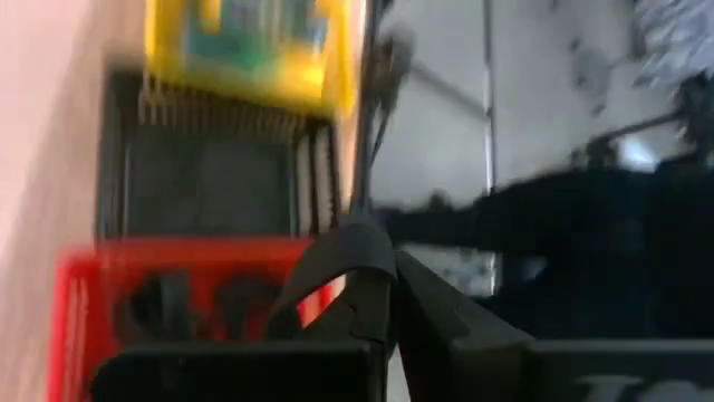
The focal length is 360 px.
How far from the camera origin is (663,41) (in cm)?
257.8

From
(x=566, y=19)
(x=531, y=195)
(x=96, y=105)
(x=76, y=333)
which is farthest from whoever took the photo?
(x=566, y=19)

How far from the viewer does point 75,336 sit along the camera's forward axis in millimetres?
182

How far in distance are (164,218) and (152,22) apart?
12.4cm

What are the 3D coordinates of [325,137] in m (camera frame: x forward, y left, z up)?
(0.297, 0.028, 0.054)

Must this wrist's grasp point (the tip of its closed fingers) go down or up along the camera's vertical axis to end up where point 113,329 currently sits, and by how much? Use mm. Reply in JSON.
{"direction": "down", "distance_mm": 55}

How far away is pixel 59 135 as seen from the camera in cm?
22.5

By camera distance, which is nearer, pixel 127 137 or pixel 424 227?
pixel 127 137

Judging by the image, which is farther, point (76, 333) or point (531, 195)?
point (531, 195)

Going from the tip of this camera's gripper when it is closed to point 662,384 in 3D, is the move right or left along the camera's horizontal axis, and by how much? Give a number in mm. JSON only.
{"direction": "right", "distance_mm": 20}

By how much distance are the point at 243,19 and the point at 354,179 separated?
0.179 m

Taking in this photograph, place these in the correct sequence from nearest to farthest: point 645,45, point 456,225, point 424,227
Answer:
point 456,225, point 424,227, point 645,45

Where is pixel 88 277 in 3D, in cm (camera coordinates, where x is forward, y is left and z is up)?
(19.6, 14.8, -4.0)

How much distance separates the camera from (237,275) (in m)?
0.243

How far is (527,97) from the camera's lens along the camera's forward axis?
2.420 m

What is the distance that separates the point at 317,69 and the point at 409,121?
1.467m

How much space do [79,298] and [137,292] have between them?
2.8 cm

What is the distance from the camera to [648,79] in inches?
104.77

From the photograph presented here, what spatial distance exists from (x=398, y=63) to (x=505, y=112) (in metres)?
2.087

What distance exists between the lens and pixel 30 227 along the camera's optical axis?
20.8cm

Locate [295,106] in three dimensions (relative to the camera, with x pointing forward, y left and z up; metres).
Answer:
(0.269, 0.048, 0.073)

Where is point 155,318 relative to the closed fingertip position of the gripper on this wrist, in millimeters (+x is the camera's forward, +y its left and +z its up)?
(96, 127, -46)

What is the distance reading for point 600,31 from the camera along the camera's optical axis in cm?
297.7

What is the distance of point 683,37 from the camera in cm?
249.1

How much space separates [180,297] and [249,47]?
0.516 feet

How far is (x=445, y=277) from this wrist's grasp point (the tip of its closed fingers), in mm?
1326

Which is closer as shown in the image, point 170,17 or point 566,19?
point 170,17
